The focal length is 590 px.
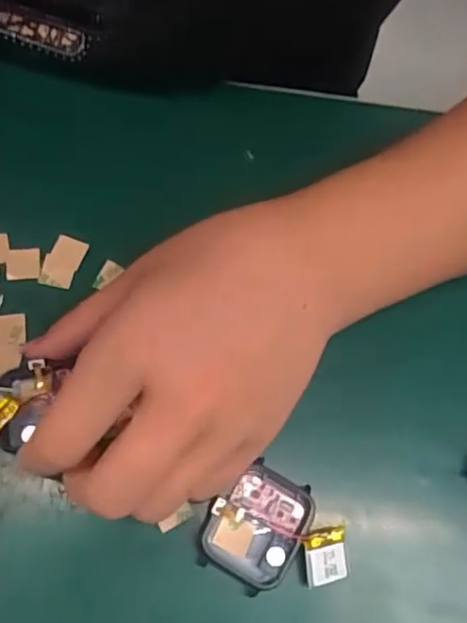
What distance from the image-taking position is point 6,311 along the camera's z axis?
0.27 metres

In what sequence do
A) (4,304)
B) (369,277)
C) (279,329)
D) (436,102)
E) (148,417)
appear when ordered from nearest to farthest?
(148,417) < (279,329) < (369,277) < (4,304) < (436,102)

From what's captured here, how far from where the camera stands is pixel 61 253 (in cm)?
28.1

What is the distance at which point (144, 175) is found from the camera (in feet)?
1.12

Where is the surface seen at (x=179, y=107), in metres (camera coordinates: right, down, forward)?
(-0.030, -0.114, 0.334)

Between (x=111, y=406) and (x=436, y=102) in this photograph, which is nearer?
(x=111, y=406)

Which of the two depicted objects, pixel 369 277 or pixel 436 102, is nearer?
pixel 369 277

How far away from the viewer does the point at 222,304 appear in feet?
0.67

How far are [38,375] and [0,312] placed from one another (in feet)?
0.13

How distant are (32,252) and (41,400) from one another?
0.243 feet

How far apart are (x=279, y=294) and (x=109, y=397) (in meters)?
0.07

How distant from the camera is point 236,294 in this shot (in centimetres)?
20.7

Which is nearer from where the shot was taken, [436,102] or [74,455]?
[74,455]

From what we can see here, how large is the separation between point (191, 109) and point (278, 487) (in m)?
0.21

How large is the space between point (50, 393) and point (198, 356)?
8.7cm

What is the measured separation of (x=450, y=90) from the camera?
0.43 meters

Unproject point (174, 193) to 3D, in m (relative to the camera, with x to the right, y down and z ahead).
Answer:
(-0.034, -0.067, 0.340)

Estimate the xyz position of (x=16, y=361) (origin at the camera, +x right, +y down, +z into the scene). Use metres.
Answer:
(-0.098, 0.022, 0.262)

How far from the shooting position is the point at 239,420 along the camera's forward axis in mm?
206

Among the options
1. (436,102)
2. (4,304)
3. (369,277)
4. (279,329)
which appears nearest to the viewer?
(279,329)

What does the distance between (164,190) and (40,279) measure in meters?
0.10

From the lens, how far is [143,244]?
0.34 metres

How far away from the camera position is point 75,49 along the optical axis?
30.0 cm
